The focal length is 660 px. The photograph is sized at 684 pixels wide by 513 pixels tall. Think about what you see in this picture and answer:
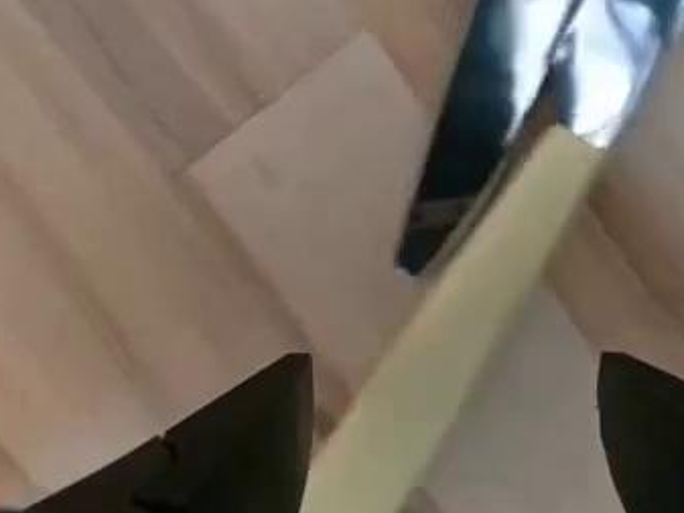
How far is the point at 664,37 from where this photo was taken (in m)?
0.103

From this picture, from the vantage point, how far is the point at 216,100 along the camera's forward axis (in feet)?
0.391

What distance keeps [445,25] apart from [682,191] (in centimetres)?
5.0

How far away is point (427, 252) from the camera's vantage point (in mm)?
119

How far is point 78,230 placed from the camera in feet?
0.426

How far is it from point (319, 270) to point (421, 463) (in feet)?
0.135

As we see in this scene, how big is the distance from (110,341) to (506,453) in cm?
8.2

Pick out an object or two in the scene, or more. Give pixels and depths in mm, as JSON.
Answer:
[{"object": "yellow-handled utensil", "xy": [435, 370], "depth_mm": 122}]

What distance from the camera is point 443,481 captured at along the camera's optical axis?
131 mm

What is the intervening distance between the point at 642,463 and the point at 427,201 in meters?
0.055

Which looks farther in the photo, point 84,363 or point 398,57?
point 84,363

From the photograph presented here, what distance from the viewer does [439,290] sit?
0.119 metres

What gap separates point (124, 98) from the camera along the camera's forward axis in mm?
122

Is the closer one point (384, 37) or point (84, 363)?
point (384, 37)

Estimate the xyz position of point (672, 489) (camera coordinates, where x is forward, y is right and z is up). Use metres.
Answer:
(0.077, 0.041, -0.029)

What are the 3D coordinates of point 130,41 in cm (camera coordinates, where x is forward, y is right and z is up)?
(11.9, -3.7, 3.8)

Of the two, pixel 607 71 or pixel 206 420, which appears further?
pixel 607 71

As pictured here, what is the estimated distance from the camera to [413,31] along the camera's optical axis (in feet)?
0.363
